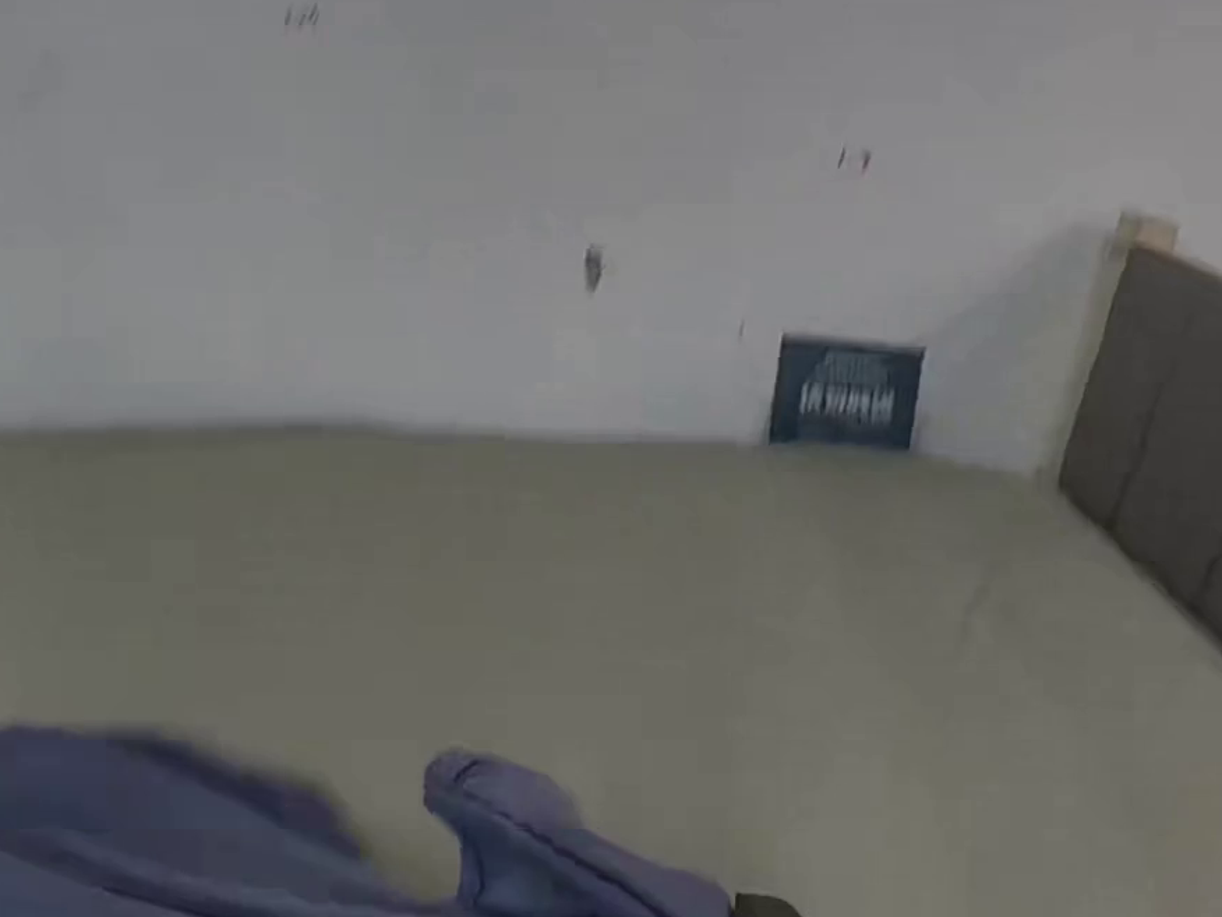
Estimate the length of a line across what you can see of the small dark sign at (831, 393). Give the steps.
Actual span: about 17.3 cm
Opposite edges: (775, 389), (915, 401)
Span in pixels = sqrt((915 - 775)^2 + (401 - 389)^2) = 141 px
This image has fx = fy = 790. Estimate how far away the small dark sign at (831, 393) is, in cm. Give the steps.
Depth = focal length * actual span / span in pixels = 790 * 17.3 / 141 = 96.9 cm
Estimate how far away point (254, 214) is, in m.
0.720
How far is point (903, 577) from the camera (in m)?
0.675
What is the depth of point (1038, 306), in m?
0.879
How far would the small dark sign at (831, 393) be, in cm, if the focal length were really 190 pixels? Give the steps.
Depth = focal length * actual span / span in pixels = 190 * 17.3 / 141 = 23.3 cm
